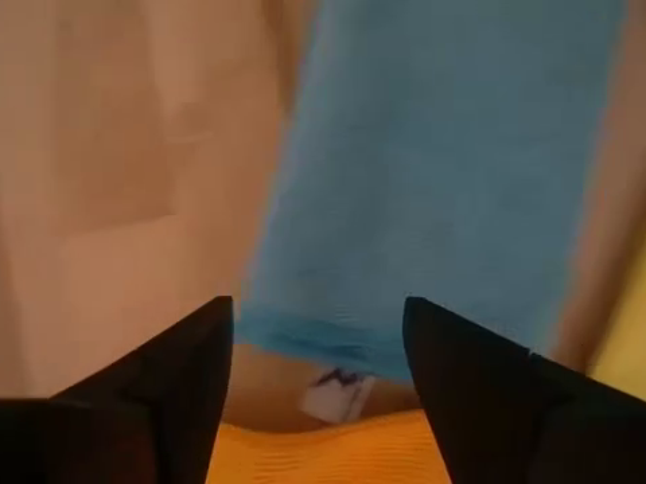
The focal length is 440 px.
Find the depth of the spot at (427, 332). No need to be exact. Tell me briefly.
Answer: It's 9 centimeters away.
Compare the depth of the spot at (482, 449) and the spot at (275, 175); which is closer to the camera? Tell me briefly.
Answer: The spot at (482, 449) is nearer.
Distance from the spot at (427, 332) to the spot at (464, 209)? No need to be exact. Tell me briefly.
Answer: That's roughly 8 centimeters.
